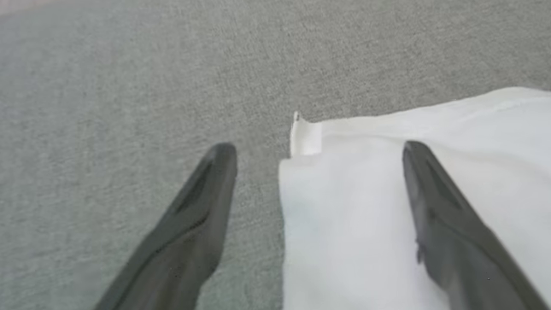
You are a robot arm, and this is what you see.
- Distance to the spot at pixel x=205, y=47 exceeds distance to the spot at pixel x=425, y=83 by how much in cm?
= 3.5
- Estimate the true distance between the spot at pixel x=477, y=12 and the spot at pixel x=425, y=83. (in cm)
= 5.7
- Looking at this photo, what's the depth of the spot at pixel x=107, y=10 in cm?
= 22.8
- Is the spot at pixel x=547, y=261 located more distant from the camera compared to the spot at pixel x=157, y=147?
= no
